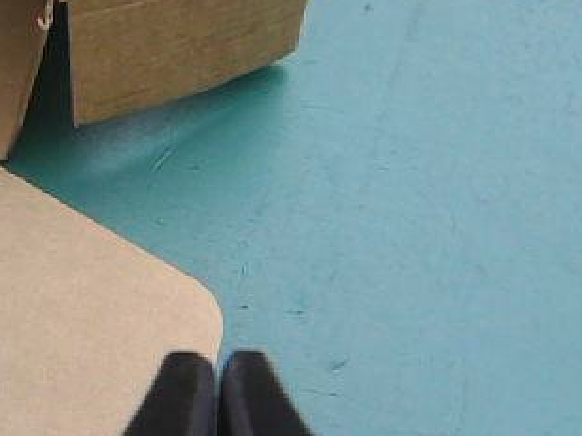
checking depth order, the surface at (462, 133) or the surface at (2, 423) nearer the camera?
surface at (2, 423)
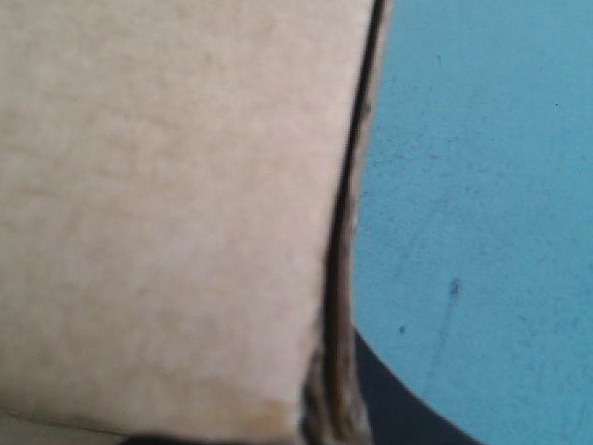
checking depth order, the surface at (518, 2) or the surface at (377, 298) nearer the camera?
surface at (377, 298)
